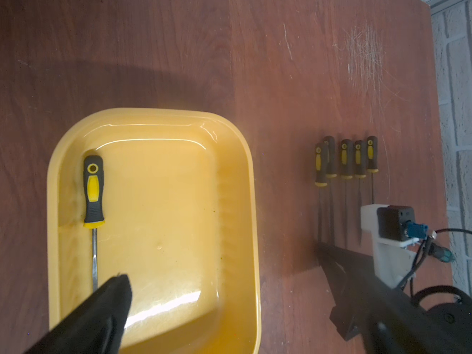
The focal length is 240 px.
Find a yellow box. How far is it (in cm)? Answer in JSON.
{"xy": [178, 231], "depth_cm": 26.7}
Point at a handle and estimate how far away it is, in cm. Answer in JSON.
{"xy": [92, 168], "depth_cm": 22.2}
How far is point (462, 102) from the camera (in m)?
0.623
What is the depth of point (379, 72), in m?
0.497
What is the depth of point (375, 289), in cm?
8.2
